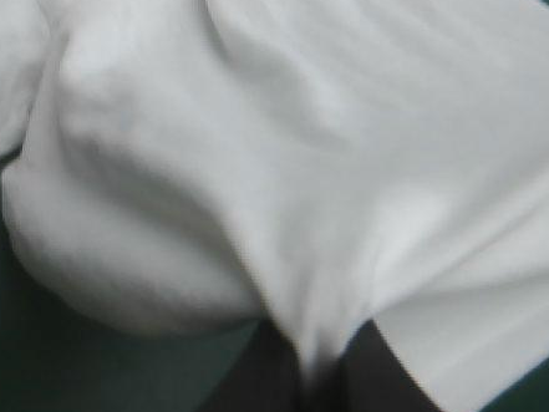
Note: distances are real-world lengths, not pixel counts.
> From the spot at [321, 329], how far is the spot at [303, 357]?
6 mm
> From the spot at [334, 395], how far is the spot at [262, 398]?
18 mm
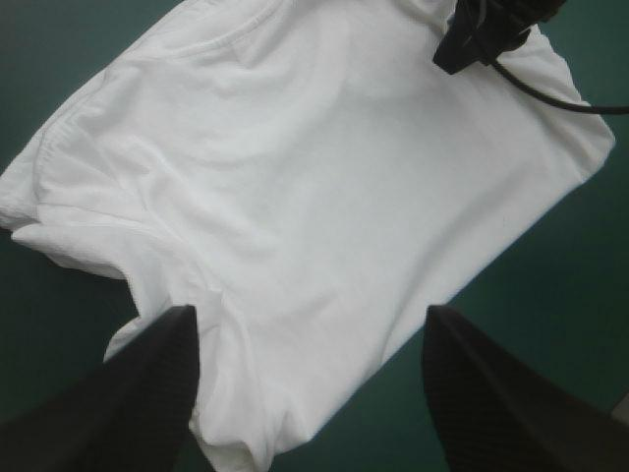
> From the spot at [374, 320], how far is the spot at [290, 215]?
97 mm
> From the spot at [315, 50], how far is the spot at [401, 447]?
305 mm
